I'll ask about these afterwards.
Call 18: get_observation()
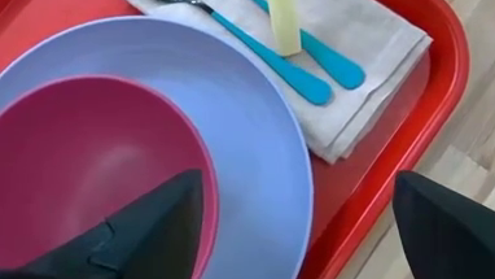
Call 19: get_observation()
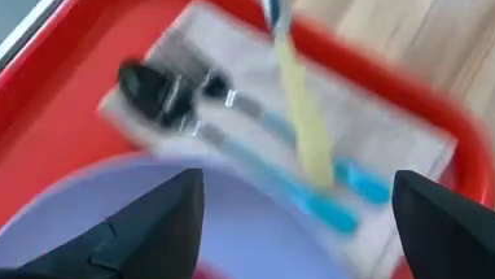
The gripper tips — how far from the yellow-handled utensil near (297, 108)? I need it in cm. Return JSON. {"estimate_cm": 19}
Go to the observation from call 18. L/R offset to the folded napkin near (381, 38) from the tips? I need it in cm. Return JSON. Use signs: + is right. {"right_cm": 8}
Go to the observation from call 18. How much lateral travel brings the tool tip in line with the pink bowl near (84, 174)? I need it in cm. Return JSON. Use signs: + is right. {"right_cm": -13}
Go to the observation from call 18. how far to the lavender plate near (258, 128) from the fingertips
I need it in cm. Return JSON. {"estimate_cm": 20}
